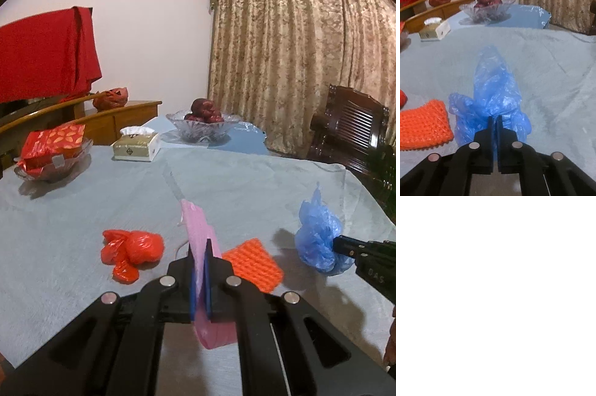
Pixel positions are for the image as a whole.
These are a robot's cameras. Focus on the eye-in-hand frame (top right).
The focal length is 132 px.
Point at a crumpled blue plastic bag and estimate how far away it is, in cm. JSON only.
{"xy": [494, 86], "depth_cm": 13.0}
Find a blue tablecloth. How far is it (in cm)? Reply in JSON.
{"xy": [569, 79], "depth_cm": 23.2}
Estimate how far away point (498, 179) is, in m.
0.131
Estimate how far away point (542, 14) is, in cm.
77.5
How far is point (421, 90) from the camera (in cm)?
26.6
